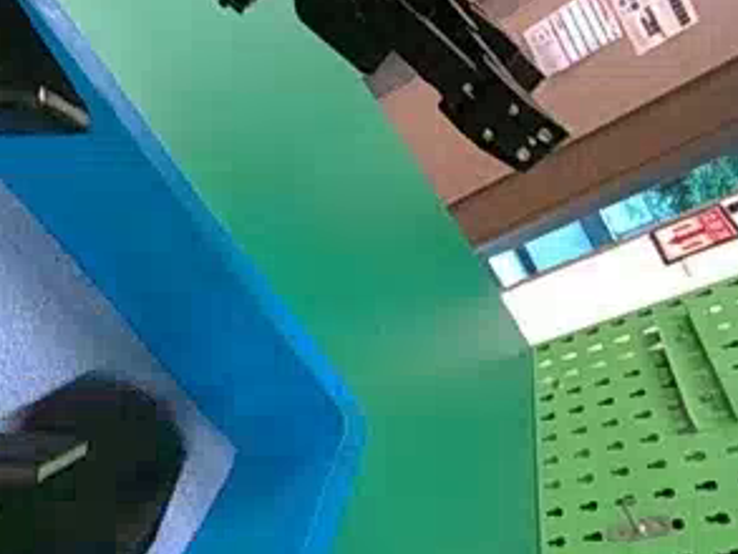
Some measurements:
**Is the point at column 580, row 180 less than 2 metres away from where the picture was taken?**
No.

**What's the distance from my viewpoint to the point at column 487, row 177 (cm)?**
240.3 centimetres.

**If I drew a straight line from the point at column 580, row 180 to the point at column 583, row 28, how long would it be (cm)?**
60.1 centimetres.

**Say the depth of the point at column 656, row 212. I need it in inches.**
161.4 inches.

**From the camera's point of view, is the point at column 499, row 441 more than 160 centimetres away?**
No.

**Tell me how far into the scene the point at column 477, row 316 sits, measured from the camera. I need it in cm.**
96.6 centimetres.

